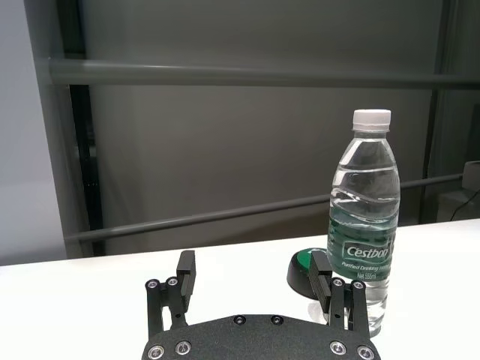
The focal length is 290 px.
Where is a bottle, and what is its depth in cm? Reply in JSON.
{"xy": [365, 187], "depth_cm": 26.6}
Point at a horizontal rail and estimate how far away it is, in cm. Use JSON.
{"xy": [97, 235], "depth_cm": 65.1}
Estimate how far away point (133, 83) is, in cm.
59.9
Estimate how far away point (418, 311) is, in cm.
33.9
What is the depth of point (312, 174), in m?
1.080
